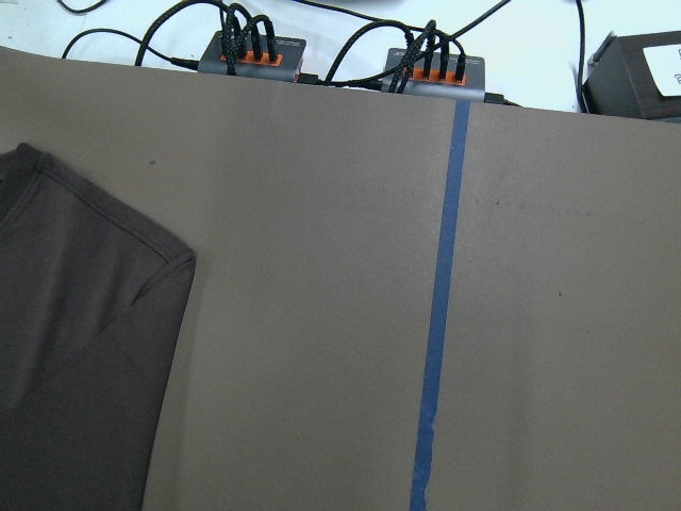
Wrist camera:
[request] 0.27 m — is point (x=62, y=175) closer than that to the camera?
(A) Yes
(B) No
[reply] B
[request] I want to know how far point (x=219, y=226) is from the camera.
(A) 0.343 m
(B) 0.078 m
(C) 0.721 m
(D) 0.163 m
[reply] A
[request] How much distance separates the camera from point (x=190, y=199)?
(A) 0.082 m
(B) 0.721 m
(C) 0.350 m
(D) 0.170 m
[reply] C
